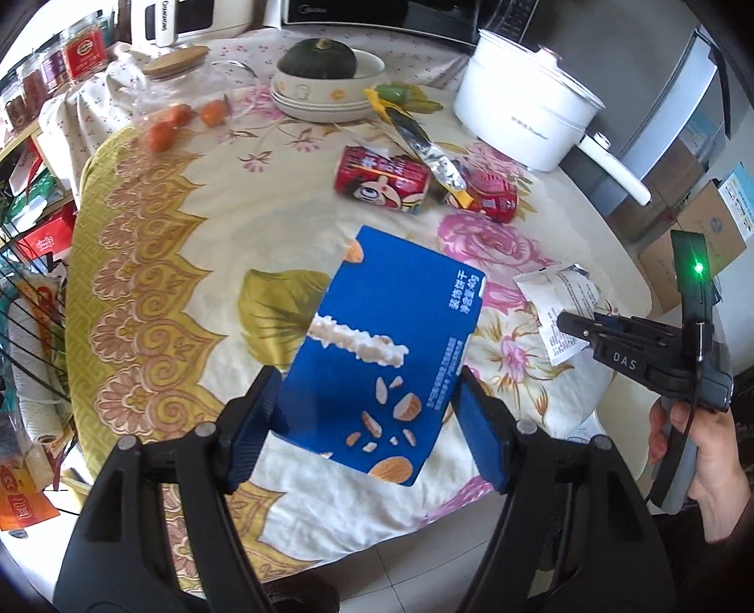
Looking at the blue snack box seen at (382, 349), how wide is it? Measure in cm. ~5.6 cm
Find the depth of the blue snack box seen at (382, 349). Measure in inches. ~3.9 in
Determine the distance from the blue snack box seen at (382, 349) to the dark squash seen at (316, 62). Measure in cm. ~34.8 cm
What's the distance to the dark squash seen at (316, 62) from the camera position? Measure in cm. ~26.1 cm
